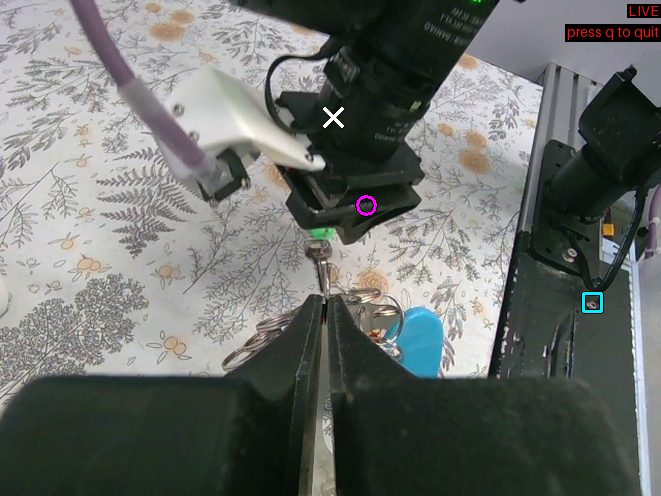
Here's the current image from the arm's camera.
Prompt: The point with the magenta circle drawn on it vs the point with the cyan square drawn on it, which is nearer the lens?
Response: Comparing how far the point with the magenta circle drawn on it and the point with the cyan square drawn on it are from the camera, the nearer is the point with the magenta circle drawn on it.

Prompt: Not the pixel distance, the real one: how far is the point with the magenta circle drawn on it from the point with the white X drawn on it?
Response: The 3D distance between the point with the magenta circle drawn on it and the point with the white X drawn on it comes to 55 mm.

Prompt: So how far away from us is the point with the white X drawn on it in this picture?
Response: The z-distance from the camera to the point with the white X drawn on it is 215 mm.

